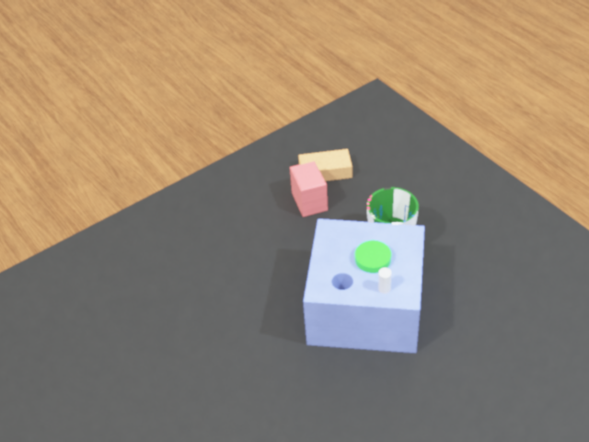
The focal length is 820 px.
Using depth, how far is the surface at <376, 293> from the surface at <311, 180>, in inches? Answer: Approx. 7 inches.
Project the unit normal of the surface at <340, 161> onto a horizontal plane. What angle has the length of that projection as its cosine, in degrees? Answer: Approx. 90°.
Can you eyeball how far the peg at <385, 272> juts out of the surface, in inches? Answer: Approx. 1 inch.
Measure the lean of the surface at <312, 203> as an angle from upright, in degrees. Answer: Approx. 0°.
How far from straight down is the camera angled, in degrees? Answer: Approx. 43°.
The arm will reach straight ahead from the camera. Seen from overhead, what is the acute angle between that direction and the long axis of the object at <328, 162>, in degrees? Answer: Approx. 87°.
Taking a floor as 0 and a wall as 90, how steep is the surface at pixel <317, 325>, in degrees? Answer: Approx. 90°.
